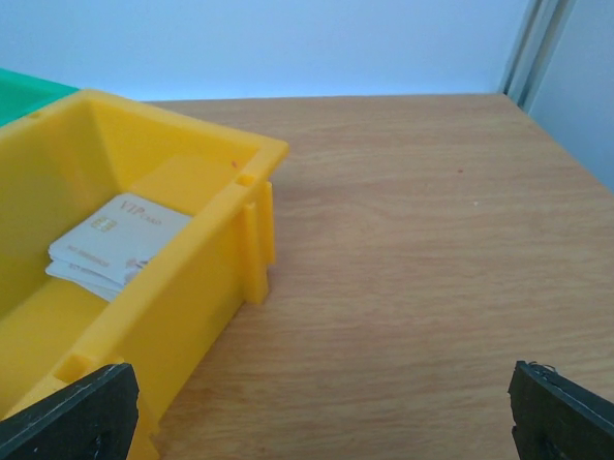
lateral gap from the fingertips to the card located at (114,243): 108 mm to the left.
approach-axis distance from the jaw tips to the card located at (114,243): 116 mm.
